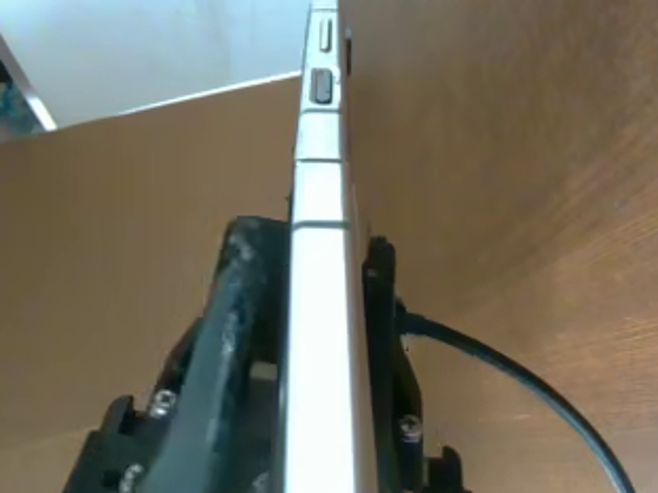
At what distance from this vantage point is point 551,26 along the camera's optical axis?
38.1 cm

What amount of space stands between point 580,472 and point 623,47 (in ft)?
0.93

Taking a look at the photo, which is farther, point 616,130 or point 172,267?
point 172,267

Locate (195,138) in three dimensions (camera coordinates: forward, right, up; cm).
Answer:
(96.6, -18.6, 15.1)

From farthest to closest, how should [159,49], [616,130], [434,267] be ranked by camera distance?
[159,49] > [434,267] > [616,130]

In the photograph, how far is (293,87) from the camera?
1.01 meters

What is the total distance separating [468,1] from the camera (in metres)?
0.47

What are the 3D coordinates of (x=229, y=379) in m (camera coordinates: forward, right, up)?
(0.126, -0.018, -0.024)

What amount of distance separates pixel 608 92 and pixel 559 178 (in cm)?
7.3

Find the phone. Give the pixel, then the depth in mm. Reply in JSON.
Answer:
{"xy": [322, 195], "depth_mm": 101}

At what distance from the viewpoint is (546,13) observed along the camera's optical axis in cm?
38.3

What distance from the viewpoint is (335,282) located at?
0.287 feet

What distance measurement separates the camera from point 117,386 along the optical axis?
871 millimetres

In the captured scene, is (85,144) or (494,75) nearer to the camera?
(494,75)

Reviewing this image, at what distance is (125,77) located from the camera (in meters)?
0.92

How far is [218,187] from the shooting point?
0.95 m

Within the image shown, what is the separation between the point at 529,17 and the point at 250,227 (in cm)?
33.2

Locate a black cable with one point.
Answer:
[604, 460]

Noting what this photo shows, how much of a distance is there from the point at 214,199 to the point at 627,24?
694 mm
